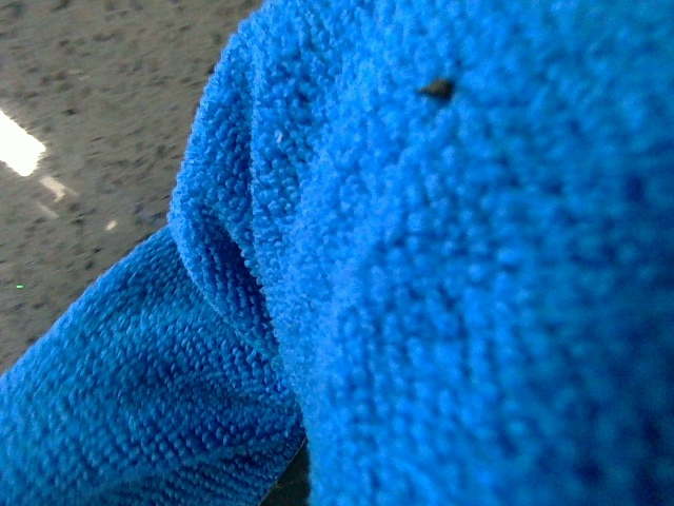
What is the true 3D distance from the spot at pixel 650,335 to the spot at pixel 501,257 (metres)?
0.017
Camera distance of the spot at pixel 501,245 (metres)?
0.049
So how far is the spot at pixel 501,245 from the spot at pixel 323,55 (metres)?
0.037
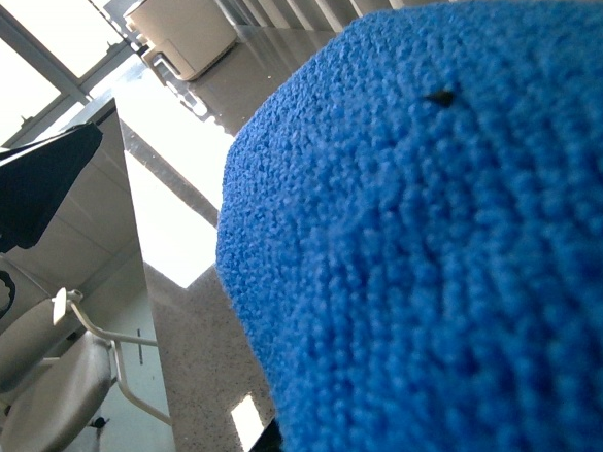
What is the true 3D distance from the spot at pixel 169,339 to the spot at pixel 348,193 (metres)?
0.581
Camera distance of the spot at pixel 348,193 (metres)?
0.063
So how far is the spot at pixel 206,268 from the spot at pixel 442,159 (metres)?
0.627
